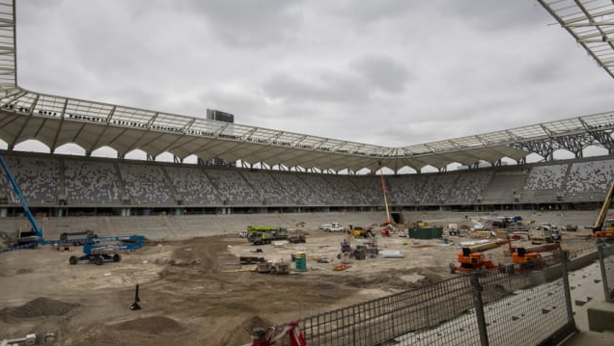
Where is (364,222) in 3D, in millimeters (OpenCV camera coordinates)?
(9859, 8601, 57009)

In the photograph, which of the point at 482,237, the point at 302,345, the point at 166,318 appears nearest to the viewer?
the point at 302,345

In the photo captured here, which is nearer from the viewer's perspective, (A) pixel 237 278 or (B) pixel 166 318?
(B) pixel 166 318

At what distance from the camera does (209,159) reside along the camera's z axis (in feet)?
157

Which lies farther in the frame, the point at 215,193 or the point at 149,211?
the point at 215,193

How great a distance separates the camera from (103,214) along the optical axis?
37.4m

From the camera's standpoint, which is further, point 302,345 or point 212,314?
point 212,314

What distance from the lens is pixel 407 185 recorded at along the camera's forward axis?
2753 inches

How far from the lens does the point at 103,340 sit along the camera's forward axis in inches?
323

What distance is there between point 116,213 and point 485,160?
2295 inches

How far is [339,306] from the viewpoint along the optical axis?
443 inches

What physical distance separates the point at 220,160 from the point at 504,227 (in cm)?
4194

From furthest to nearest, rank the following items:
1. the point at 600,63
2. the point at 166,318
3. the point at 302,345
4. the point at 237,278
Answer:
the point at 600,63
the point at 237,278
the point at 166,318
the point at 302,345

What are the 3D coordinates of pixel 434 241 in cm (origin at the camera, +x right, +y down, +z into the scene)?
(1271, 688, 3315)

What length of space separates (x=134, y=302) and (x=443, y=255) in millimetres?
19363

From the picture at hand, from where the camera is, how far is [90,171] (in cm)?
3962

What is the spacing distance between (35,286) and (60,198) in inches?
1037

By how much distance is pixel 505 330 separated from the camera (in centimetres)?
533

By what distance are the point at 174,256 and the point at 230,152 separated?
2426 cm

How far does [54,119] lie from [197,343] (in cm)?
3023

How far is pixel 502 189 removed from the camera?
57.3 meters

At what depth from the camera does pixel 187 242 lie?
32.2 metres

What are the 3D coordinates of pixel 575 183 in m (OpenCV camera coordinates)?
(40.14, 1.61, 50.93)
